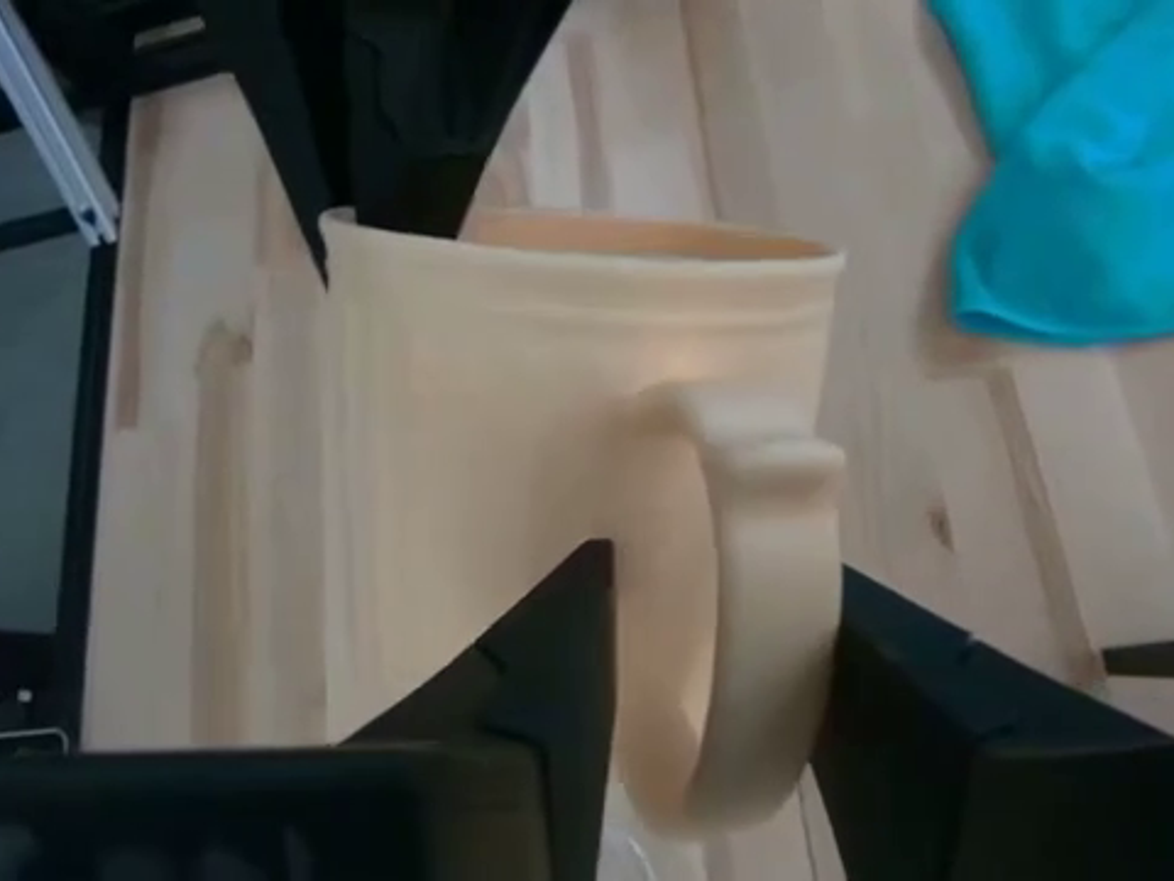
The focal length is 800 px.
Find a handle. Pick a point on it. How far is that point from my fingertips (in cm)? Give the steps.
Where the fingertips would meet: at (717, 575), depth: about 10.9 cm
Handle: at (710, 781), depth: about 9.0 cm
Forward = object depth - fingertip depth = 9.0 - 10.9 = -1.9 cm
Right of the fingertips: about -0.3 cm
Down from the fingertips: about 2.0 cm
Distance = sqrt(forward^2 + right^2 + down^2) = sqrt((-1.9)^2 + (-0.3)^2 + 2.0^2) = 2.8 cm
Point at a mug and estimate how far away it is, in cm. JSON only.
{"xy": [575, 356], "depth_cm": 10.8}
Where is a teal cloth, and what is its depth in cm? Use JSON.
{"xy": [1136, 241], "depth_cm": 35.4}
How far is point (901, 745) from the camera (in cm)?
7.2
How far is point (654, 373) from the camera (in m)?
0.11
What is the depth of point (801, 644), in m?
0.09
